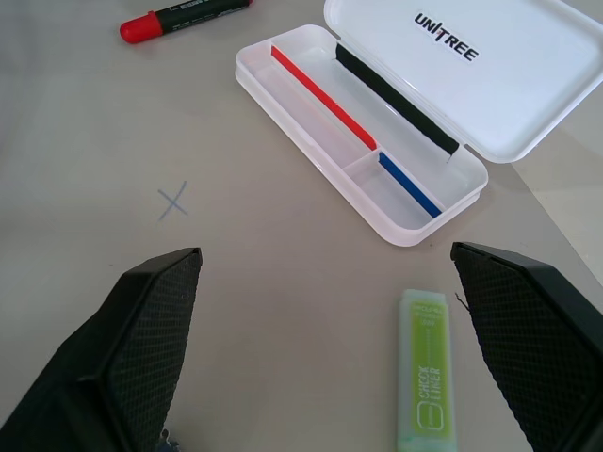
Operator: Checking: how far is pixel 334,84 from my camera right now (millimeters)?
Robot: 305
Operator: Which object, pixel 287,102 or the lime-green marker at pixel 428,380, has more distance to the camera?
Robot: pixel 287,102
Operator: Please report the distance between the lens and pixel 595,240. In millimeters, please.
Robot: 246
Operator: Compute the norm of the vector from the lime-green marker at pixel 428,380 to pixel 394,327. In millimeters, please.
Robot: 35
